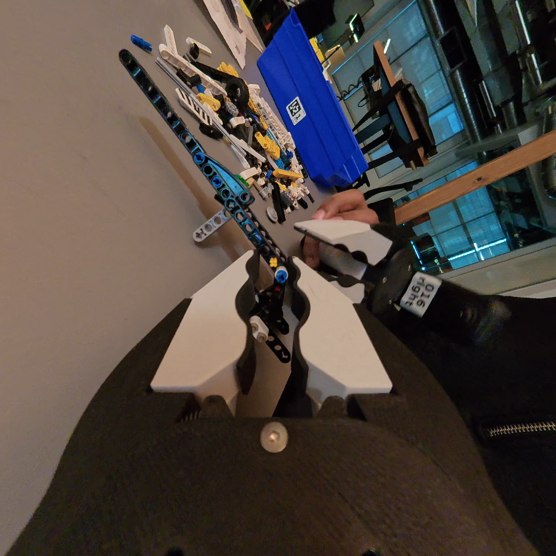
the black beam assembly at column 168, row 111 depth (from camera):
137 mm
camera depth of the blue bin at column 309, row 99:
447 mm
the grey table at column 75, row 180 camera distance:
114 mm
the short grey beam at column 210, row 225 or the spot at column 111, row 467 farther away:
the short grey beam at column 210, row 225
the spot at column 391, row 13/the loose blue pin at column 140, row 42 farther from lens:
the spot at column 391, row 13
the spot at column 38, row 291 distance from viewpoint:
89 mm
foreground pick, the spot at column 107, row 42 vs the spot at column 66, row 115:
the spot at column 66, row 115
